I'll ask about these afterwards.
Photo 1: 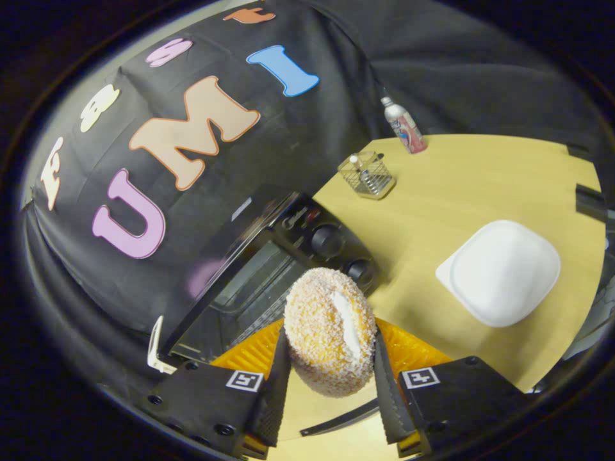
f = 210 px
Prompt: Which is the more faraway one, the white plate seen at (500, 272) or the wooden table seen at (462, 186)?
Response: the wooden table

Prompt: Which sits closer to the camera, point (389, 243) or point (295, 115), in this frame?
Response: point (389, 243)

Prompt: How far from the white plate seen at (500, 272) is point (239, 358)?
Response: approx. 0.275 m

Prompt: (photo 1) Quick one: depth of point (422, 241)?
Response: approx. 0.292 m

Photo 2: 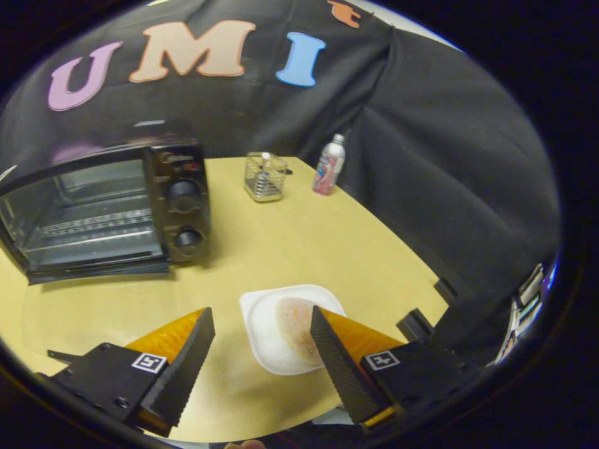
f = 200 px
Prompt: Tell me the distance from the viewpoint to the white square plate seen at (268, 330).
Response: approx. 0.216 m

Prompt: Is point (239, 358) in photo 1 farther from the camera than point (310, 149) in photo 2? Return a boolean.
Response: false

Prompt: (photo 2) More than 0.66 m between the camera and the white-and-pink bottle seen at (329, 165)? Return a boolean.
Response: false

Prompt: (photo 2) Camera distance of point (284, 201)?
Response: approx. 0.499 m

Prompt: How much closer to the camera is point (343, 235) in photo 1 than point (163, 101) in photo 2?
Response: 0.192 m

